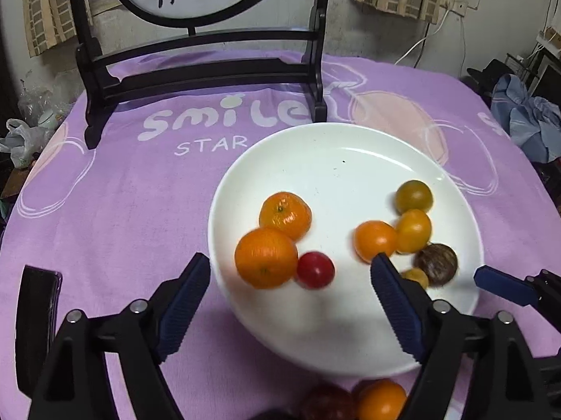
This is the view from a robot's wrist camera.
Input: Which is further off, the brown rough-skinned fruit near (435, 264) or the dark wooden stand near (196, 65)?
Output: The dark wooden stand.
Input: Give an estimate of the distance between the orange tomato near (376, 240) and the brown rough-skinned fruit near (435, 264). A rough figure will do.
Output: 6 cm.
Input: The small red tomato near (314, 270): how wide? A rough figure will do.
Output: 3 cm.
